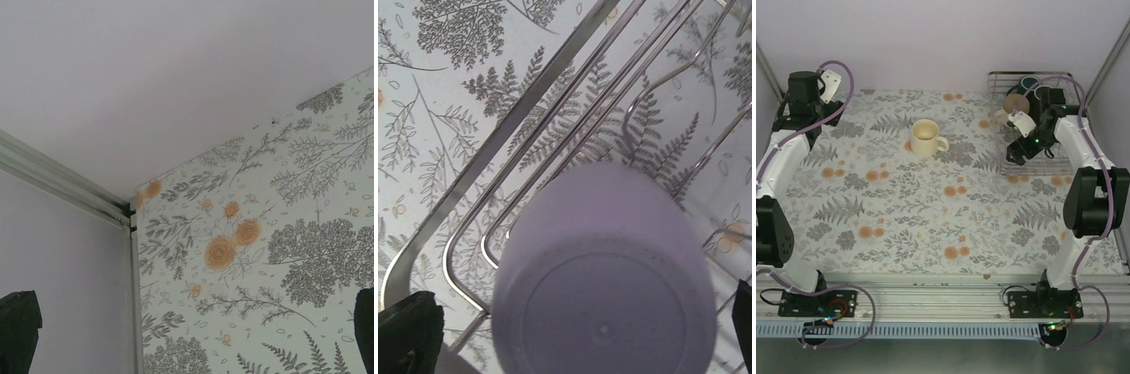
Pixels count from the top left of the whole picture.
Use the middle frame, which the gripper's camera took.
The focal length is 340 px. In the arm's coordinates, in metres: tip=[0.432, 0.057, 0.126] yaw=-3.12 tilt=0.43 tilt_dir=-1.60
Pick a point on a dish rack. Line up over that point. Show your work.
Dish rack: pixel (490, 148)
Where the gripper would land: (595, 308)
Gap right in the image: about -0.064 m
Gap up in the image: about 0.059 m
Image right, in the arm's axes = (cos(yaw), sin(yaw)) = (cos(-3.12), sin(-3.12)) = (-1.000, -0.022)
Image up, in the arm's axes = (-sin(yaw), cos(yaw)) = (0.022, -1.000)
Move = gap right * image right + gap up * image up = -0.064 * (-1.000, -0.022) + 0.059 * (0.022, -1.000) = (0.065, -0.058) m
New position = tip + move = (0.432, 0.057) + (0.065, -0.058) = (0.497, -0.001) m
Length of the move = sqrt(0.065^2 + (-0.058)^2) = 0.087 m
Lined up before moving (within 0.02 m)? 0.087 >= 0.02, so no
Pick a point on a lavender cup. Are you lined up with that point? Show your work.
Lavender cup: pixel (603, 272)
Where the gripper would land: (595, 308)
Gap right in the image: about 0.002 m
Gap up in the image: about 0.014 m
Image right, in the arm's axes = (cos(yaw), sin(yaw)) = (cos(-3.12), sin(-3.12)) = (-1.000, -0.022)
Image up, in the arm's axes = (-sin(yaw), cos(yaw)) = (0.022, -1.000)
Move = gap right * image right + gap up * image up = 0.002 * (-1.000, -0.022) + 0.014 * (0.022, -1.000) = (-0.002, -0.014) m
New position = tip + move = (0.432, 0.057) + (-0.002, -0.014) = (0.430, 0.043) m
Length of the move = sqrt((-0.002)^2 + (-0.014)^2) = 0.014 m
Lined up (within 0.02 m)? 0.014 < 0.02, so yes
